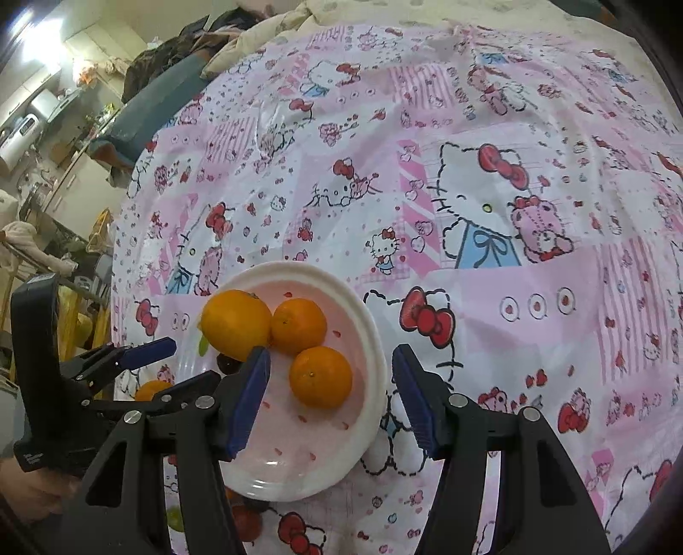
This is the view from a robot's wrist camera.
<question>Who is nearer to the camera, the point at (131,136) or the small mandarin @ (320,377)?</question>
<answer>the small mandarin @ (320,377)</answer>
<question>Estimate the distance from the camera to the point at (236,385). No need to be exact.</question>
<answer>9 centimeters</answer>
